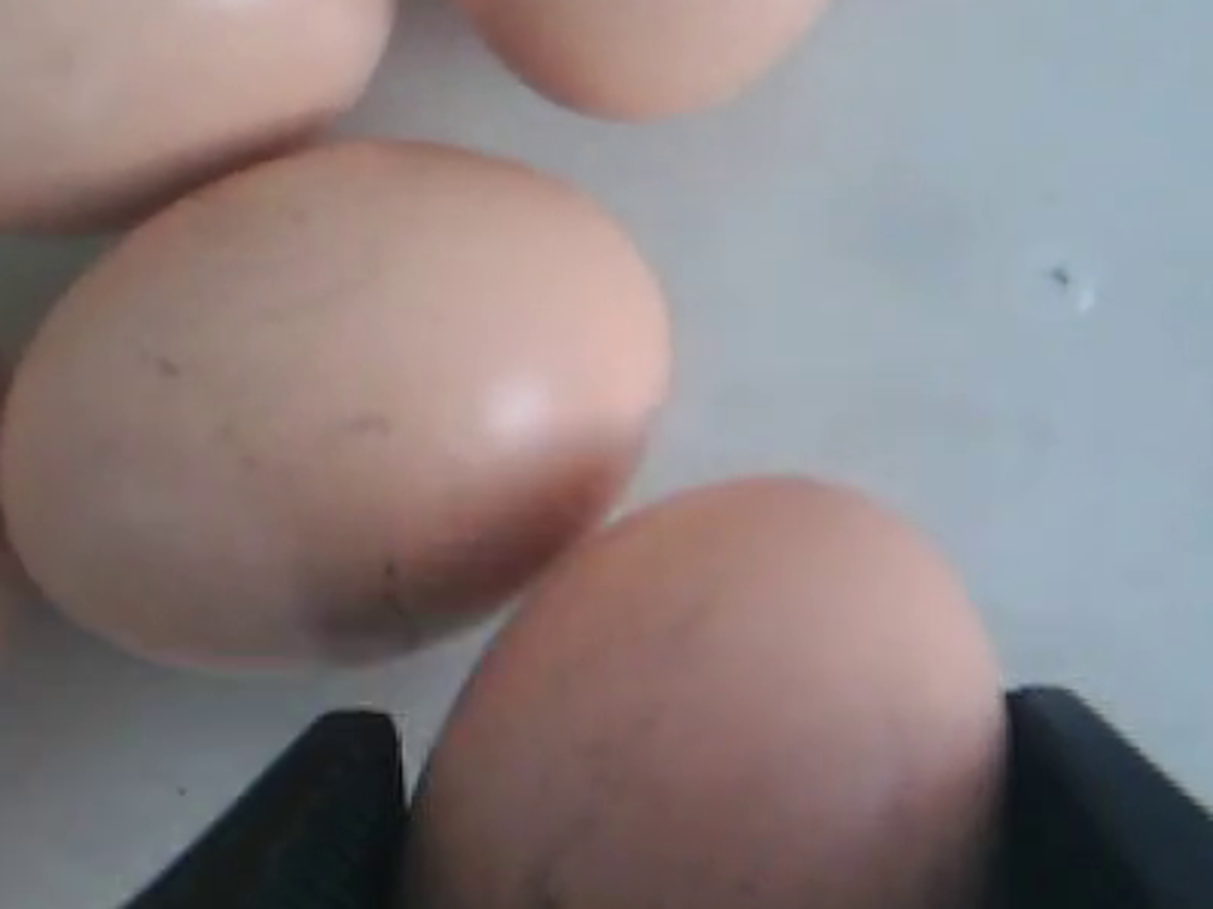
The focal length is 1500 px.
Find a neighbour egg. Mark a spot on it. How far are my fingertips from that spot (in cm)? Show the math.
Where the fingertips would meet: at (692, 817), depth: about 12.0 cm
Neighbour egg: at (355, 385), depth: about 10.7 cm
Ahead = object depth - fingertip depth = 10.7 - 12.0 = -1.3 cm
Right of the fingertips: about -2.4 cm
Down from the fingertips: about -3.4 cm
Total distance = sqrt(ahead^2 + right^2 + down^2) = sqrt((-1.3)^2 + (-2.4)^2 + (-3.4)^2) = 4.4 cm
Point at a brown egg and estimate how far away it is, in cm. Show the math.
Pixel: (708, 806)
Edges: (409, 832), (992, 832)
Size in the image = 992 - 409 = 583 px
Real size: about 4.0 cm
Depth = focal length * real size / size in the image = 1500 * 4.0 / 583 = 10.3 cm
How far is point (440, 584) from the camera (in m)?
0.112
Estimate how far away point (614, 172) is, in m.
0.155
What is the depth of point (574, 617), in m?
0.104
